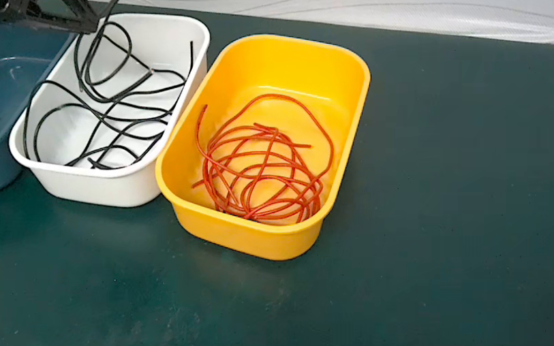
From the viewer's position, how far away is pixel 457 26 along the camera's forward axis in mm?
670

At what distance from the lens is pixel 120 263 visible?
0.415 metres

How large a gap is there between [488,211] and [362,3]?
34.1 cm

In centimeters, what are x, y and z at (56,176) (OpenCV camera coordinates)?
(-20.8, 0.3, 41.1)

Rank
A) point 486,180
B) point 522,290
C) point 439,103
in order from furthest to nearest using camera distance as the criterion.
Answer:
point 439,103 → point 486,180 → point 522,290

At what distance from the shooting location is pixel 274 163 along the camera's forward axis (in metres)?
0.487

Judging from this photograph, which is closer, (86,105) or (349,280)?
(349,280)

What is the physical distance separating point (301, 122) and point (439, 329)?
249 millimetres

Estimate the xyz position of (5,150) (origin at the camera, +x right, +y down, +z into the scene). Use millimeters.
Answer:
(-274, -22, 435)

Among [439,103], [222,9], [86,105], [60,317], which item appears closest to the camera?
[60,317]

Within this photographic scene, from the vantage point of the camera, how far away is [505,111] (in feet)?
1.810

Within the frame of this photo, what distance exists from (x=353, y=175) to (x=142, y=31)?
31.1cm

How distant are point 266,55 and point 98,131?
0.212 m

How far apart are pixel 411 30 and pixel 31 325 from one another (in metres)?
0.566

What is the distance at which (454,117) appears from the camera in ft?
1.787

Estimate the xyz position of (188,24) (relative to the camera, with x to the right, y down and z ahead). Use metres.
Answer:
(-0.109, -0.167, 0.553)

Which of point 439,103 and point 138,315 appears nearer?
point 138,315

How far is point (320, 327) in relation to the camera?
0.384 m

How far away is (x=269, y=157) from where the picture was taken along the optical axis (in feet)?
1.635

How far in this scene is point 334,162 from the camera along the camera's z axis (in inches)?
19.44

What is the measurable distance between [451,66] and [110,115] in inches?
16.51

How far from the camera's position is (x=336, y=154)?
0.500m

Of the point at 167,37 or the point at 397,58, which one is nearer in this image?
the point at 167,37
